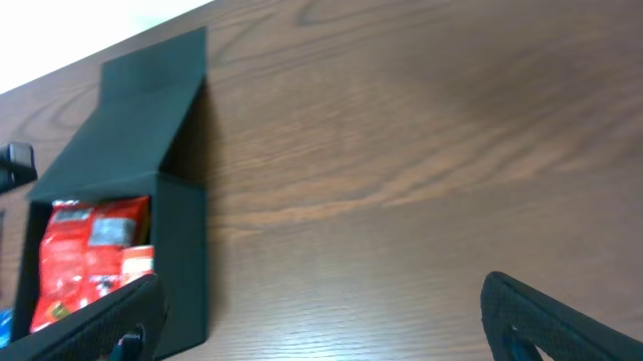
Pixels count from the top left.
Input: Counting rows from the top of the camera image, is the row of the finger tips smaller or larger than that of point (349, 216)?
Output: The row number is larger for the finger tips.
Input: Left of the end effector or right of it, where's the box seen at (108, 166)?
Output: Hmm, left.
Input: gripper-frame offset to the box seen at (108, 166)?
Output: Shift 9.6 inches to the left, 2.8 inches down and 10.7 inches forward.
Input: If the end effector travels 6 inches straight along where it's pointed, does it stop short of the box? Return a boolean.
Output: true
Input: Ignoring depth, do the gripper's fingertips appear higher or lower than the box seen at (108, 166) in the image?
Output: The gripper's fingertips are lower in the image.
